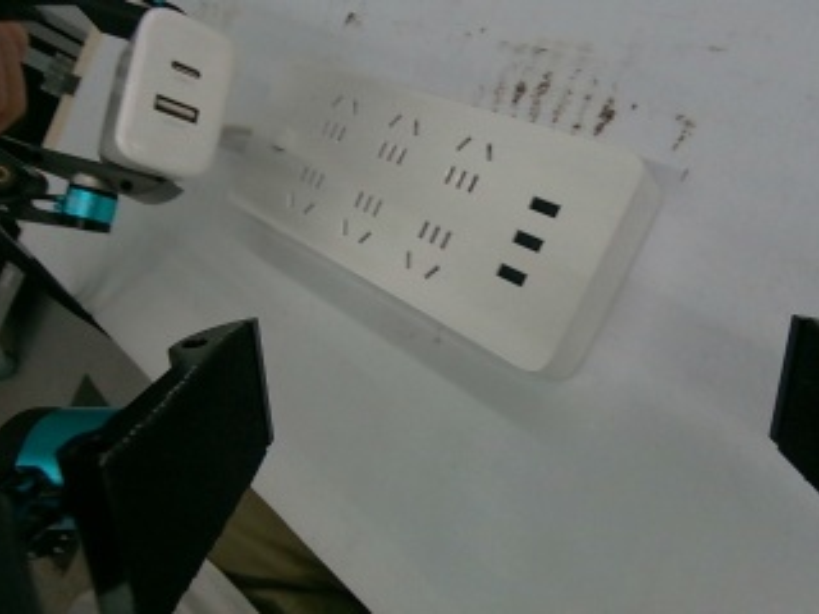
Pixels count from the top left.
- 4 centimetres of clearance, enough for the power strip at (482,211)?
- No
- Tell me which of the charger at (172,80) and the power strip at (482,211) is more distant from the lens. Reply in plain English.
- Looks like the power strip.
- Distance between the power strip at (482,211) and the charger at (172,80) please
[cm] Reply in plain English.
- Looks like 11.3 centimetres.
